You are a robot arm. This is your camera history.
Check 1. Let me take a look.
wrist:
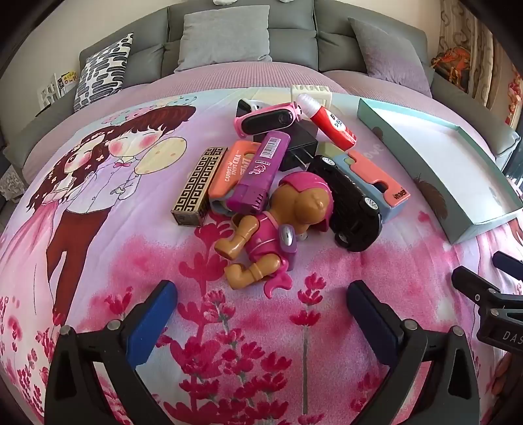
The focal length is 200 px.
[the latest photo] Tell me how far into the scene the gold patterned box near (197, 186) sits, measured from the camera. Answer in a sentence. Relative to the camera, the gold patterned box near (197, 186) sits at a depth of 5.3 inches.
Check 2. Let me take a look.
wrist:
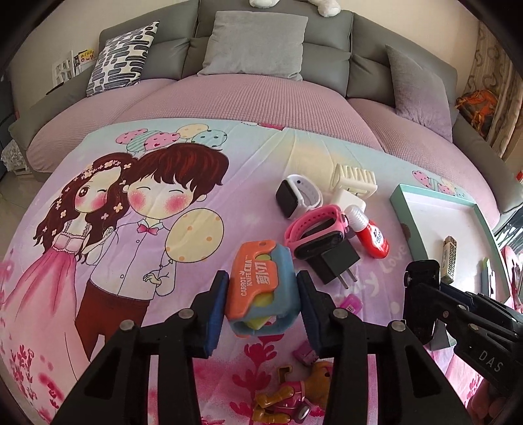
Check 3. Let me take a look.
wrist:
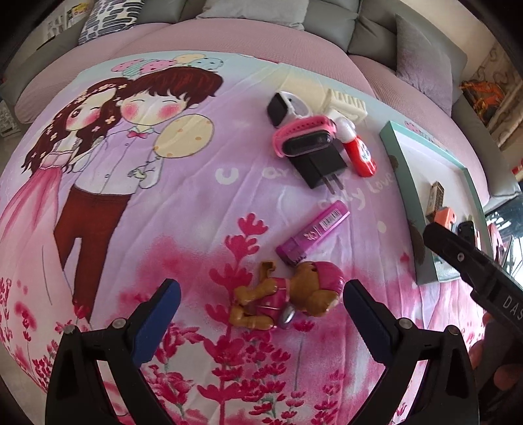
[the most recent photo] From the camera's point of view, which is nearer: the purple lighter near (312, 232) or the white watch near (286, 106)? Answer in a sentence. Of the purple lighter near (312, 232) and the white watch near (286, 106), the lower depth value goes to the purple lighter.
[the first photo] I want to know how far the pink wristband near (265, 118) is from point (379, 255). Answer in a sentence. The 3D distance between the pink wristband near (265, 118) and point (379, 255) comes to 5.4 inches.
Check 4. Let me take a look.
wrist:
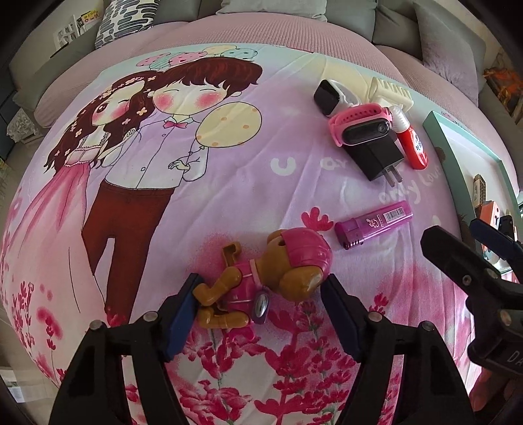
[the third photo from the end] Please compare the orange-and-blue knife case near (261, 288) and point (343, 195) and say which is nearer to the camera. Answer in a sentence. From the camera's viewpoint, the closer of the orange-and-blue knife case near (261, 288) and point (343, 195) is the orange-and-blue knife case near (261, 288).
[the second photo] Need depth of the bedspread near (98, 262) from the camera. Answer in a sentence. Along the camera's viewing axis, the bedspread near (98, 262) is 6.4 inches out.
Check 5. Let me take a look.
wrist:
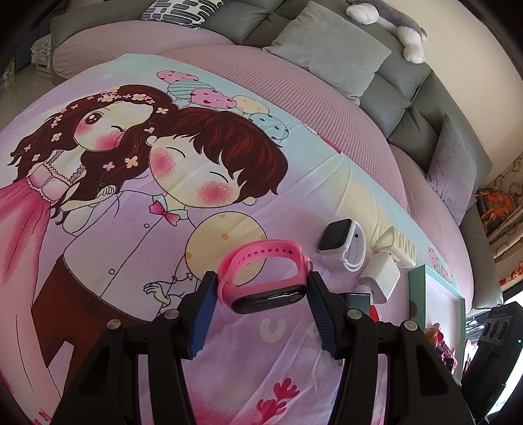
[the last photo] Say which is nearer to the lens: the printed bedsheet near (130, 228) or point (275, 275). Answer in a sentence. Of the printed bedsheet near (130, 228) and point (275, 275), nearest the camera position is the printed bedsheet near (130, 228).
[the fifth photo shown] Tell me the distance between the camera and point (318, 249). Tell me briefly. Point (318, 249) appears at a camera distance of 7.2 inches.
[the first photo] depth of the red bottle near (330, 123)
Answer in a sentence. The image puts the red bottle near (330, 123) at a depth of 6.6 inches.
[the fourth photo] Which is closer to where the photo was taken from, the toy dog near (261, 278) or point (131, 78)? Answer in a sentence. Of the toy dog near (261, 278) and point (131, 78), the camera is closer to the toy dog near (261, 278).
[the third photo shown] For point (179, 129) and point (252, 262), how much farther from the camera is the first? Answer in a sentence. The camera's distance to point (179, 129) is greater than its distance to point (252, 262) by 1.4 inches.
